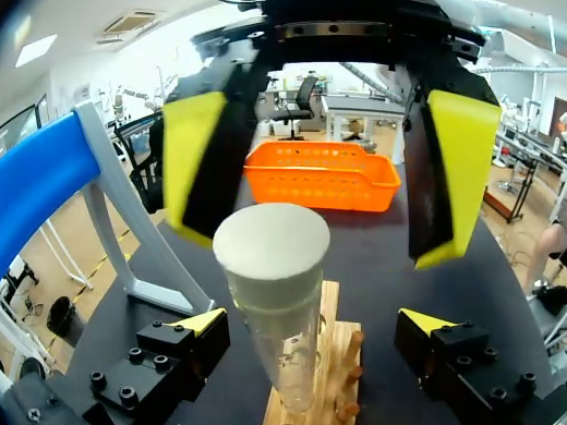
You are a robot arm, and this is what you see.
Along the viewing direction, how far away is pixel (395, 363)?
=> about 7.4 inches
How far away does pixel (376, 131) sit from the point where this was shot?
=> about 146.4 inches
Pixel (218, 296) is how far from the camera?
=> about 11.4 inches
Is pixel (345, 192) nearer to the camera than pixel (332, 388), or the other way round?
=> pixel (332, 388)
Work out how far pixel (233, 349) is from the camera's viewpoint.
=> about 8.8 inches
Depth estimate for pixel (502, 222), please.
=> about 56.0 inches
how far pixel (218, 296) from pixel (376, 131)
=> about 163.4 inches
